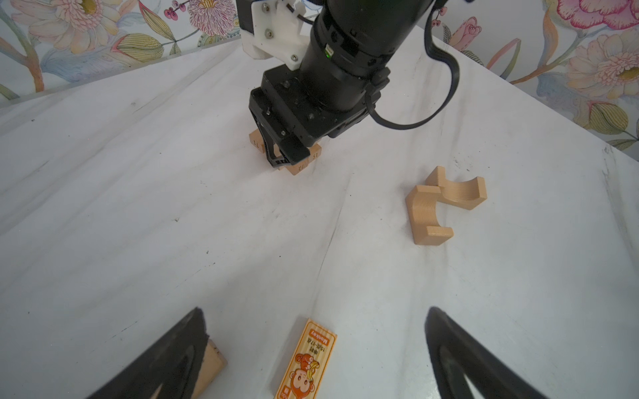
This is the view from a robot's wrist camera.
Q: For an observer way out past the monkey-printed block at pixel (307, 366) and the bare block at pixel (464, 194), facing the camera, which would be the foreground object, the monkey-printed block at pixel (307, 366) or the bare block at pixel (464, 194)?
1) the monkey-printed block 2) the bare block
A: 2
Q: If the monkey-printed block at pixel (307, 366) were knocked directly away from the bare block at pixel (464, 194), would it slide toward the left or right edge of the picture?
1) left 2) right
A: 1
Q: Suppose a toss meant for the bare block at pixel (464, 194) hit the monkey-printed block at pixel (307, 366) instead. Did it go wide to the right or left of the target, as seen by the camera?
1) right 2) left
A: 2
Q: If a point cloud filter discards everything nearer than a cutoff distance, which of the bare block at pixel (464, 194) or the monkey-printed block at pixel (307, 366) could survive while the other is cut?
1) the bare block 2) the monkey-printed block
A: 1
